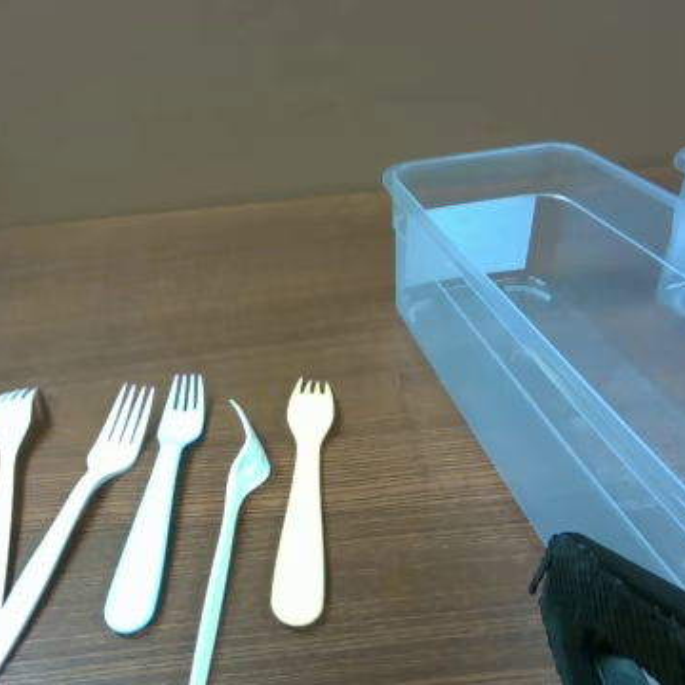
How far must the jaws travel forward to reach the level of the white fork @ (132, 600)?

4.7 inches

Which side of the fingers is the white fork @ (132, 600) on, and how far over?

Left: 2.1 inches

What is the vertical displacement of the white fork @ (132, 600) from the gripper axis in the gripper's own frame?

Down: 5.7 inches

